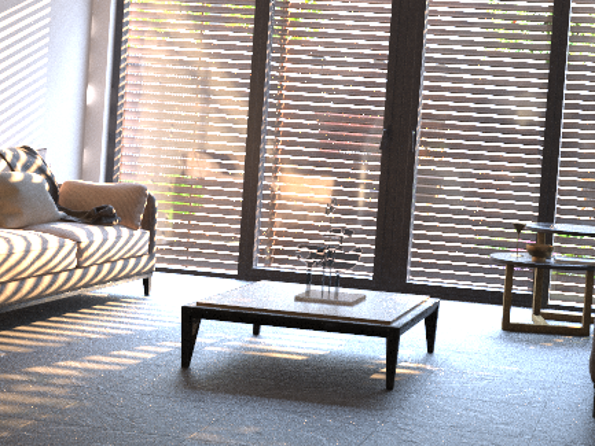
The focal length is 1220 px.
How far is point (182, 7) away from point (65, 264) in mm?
3107

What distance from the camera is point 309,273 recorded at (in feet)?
20.4

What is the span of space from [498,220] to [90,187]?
9.50ft

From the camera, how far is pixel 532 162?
342 inches

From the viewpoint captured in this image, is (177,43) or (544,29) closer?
(544,29)

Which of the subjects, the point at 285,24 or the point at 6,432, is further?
the point at 285,24

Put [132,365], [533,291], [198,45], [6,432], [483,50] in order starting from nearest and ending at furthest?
1. [6,432]
2. [132,365]
3. [533,291]
4. [483,50]
5. [198,45]

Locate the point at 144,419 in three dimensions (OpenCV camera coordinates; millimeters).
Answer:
(-580, 754, 4802)

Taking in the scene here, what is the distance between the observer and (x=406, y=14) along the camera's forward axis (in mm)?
8803

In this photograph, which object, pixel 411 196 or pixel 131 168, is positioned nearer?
pixel 411 196

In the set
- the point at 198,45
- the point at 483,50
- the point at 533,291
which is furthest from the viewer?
the point at 198,45

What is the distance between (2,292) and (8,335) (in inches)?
10.7

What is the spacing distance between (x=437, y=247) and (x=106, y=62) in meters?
2.88

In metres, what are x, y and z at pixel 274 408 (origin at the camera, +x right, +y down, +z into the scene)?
(-0.09, 0.76, 5.09)

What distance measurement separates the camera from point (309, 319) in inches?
222

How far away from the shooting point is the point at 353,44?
9.00 m

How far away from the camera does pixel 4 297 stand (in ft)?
20.7

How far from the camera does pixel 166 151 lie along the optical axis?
9.46 m

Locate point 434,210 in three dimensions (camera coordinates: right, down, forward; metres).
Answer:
(1.01, -0.09, 8.90)

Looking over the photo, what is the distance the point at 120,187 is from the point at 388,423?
140 inches

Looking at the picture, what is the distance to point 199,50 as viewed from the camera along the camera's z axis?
30.6 ft

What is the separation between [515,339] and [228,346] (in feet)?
5.93

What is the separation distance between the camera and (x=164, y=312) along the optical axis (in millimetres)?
7486
